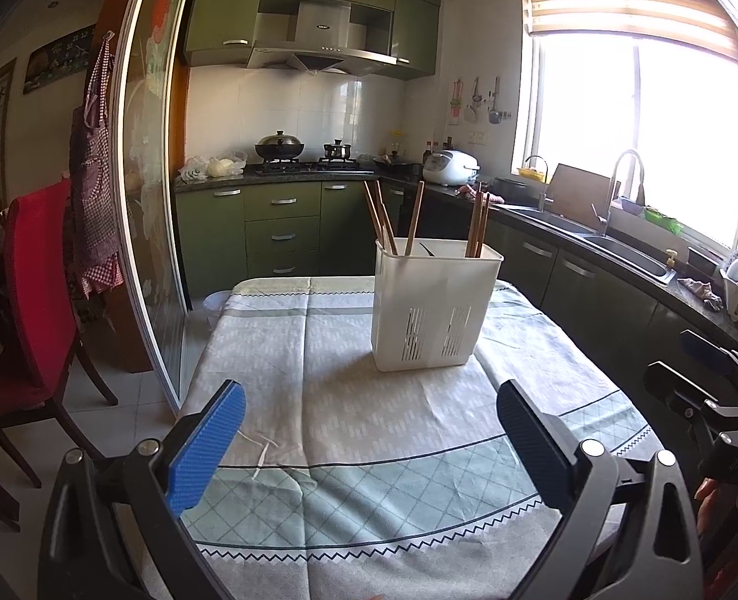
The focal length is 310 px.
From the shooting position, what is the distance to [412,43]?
5.215 ft

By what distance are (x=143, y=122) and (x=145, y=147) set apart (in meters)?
0.10

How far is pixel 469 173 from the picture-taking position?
1.59m

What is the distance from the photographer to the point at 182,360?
1271 millimetres

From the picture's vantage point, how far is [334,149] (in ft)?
6.15

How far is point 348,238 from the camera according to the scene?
1966mm

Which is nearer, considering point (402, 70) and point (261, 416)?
point (261, 416)

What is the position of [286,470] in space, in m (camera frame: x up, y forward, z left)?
(-0.157, 0.244, 0.076)

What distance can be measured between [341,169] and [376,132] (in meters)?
0.63

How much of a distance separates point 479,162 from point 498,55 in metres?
0.78

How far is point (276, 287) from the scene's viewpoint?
559 millimetres

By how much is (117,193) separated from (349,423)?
2.671 feet

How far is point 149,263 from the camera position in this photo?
909mm

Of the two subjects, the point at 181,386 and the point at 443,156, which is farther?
the point at 443,156

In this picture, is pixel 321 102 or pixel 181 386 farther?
pixel 321 102

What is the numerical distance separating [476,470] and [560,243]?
88.8cm

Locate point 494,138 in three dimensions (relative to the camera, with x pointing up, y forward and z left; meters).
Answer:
(1.008, 1.611, -0.784)

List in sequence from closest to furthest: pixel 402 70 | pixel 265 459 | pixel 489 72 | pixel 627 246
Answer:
pixel 265 459 → pixel 627 246 → pixel 489 72 → pixel 402 70

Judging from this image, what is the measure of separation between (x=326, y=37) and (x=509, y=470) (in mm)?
2259

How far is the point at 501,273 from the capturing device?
114.1 cm

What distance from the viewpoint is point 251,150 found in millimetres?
1868

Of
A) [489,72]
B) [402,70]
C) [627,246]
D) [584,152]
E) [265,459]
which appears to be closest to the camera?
[265,459]

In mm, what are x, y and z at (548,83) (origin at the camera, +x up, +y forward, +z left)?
(1278, 1233, -1060)
